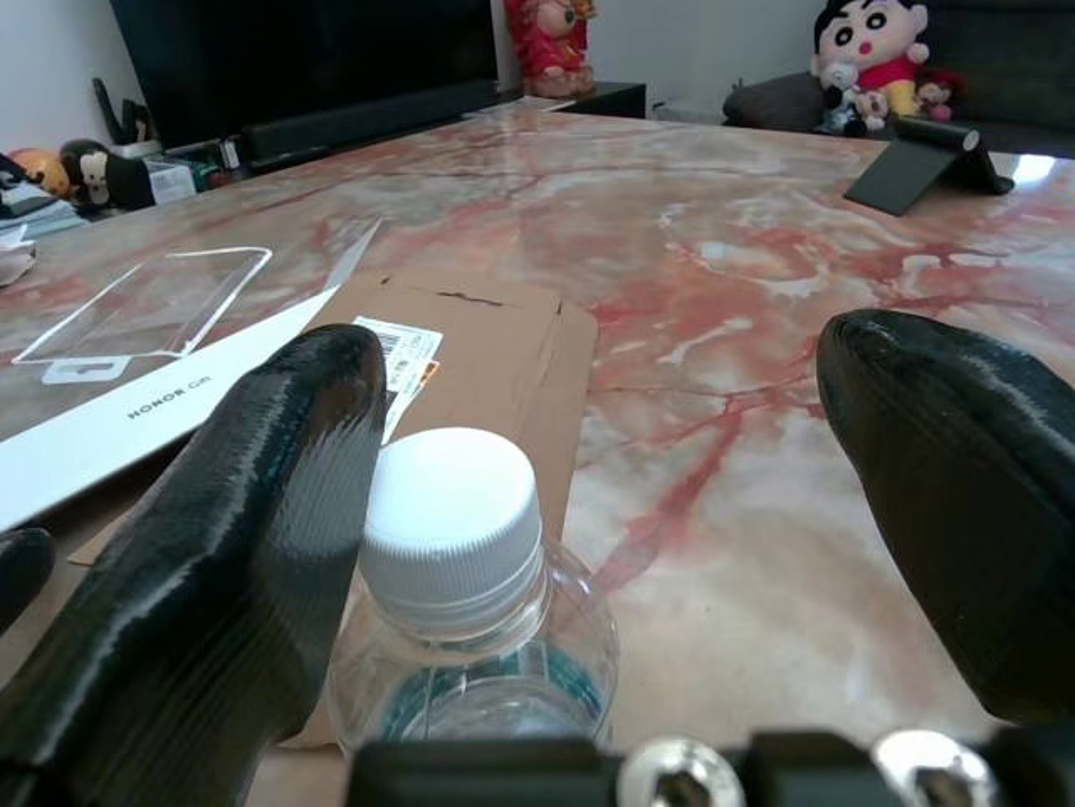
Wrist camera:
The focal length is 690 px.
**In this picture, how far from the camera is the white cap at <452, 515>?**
About 9 centimetres.

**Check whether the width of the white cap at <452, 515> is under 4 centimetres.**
Yes.

